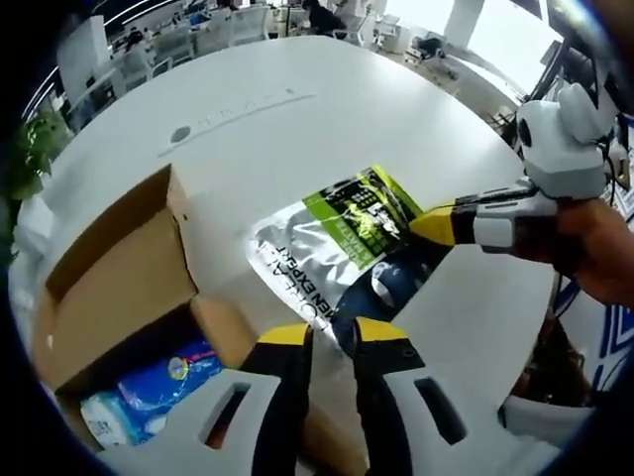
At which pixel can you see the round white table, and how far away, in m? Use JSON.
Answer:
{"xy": [258, 99], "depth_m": 0.307}

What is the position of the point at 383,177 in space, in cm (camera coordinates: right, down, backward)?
(5.8, -5.3, -20.1)

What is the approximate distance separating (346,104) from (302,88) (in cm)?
9.8

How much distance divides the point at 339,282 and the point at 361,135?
0.23m

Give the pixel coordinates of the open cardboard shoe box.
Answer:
[119, 278]

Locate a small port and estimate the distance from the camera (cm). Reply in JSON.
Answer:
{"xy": [179, 133], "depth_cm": 25.6}

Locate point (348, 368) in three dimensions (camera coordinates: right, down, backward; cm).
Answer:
(1.8, 11.5, -14.8)

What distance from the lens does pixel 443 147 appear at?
0.30m

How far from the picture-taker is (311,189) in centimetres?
22.4

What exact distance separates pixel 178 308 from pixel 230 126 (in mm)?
280

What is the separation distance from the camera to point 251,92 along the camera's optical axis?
32.0 centimetres

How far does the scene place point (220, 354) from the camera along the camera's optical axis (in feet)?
0.24

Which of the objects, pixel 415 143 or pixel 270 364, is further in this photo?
pixel 415 143

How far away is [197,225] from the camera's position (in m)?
0.19

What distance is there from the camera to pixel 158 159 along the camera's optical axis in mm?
229

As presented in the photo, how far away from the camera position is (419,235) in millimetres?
175

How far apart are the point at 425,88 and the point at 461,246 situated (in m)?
0.48

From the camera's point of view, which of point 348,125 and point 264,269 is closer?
point 264,269

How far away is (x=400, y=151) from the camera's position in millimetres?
275

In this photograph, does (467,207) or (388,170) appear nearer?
(467,207)
